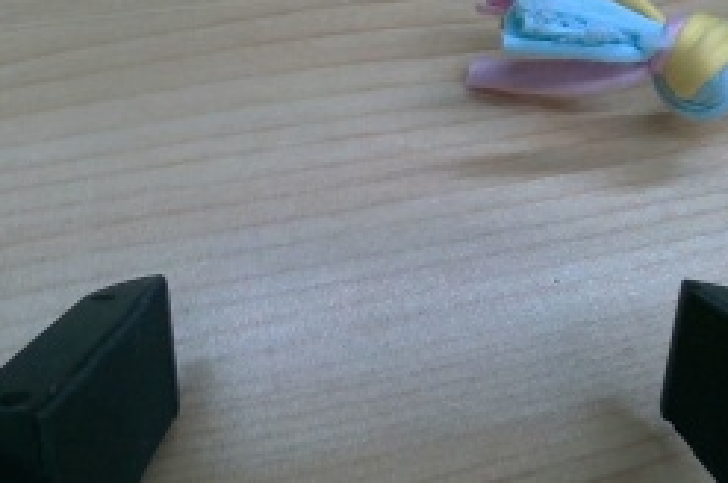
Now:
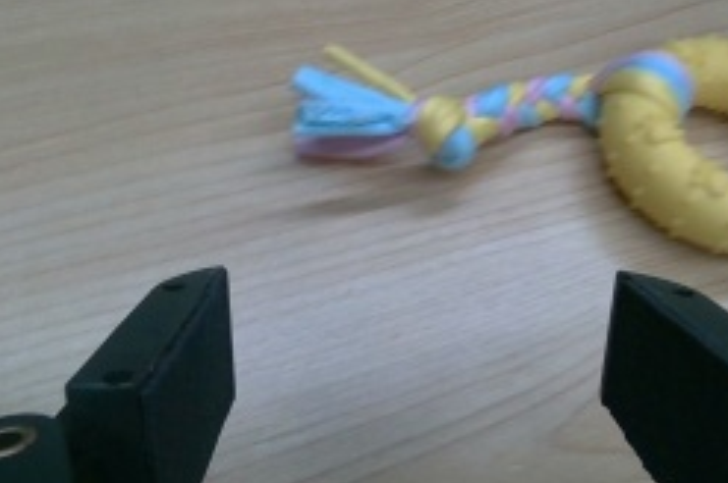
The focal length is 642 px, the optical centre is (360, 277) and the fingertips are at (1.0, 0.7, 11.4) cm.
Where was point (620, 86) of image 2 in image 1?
out of view
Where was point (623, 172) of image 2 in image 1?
out of view
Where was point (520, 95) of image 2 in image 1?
out of view
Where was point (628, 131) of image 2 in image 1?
out of view
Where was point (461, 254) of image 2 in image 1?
[705, 242]
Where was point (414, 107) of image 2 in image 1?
[668, 26]
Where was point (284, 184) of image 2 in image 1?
[454, 125]
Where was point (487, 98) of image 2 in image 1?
out of view
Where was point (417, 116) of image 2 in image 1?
[675, 38]
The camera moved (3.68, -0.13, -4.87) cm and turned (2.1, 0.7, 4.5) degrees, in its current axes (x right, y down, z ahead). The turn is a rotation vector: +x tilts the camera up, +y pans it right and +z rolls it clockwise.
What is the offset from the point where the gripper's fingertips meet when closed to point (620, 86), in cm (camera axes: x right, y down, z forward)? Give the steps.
In image 1: out of view, so can't triangulate
Estimated depth ≈ 17.3 cm
Right of the camera = (x - centre x) · depth / focal length = (620 - 360) · 17.3 / 642 = 7.0 cm
Down from the camera = (y - centre y) · depth / focal length = (86 - 277) · 17.3 / 642 = -5.1 cm
Offset = (right, down, depth) - fingertips = (7.0, -5.1, 17.3) - (1.0, 0.7, 11.4) = (6.0, -5.8, 5.9) cm
Between the fingers? no
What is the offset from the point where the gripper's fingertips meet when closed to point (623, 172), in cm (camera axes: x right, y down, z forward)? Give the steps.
In image 1: out of view, so can't triangulate
Estimated depth ≈ 17.0 cm
Right of the camera = (x - centre x) · depth / focal length = (623 - 360) · 17.0 / 642 = 7.0 cm
Down from the camera = (y - centre y) · depth / focal length = (172 - 277) · 17.0 / 642 = -2.8 cm
Offset = (right, down, depth) - fingertips = (7.0, -2.8, 17.0) - (1.0, 0.7, 11.4) = (6.0, -3.5, 5.6) cm
Between the fingers? no
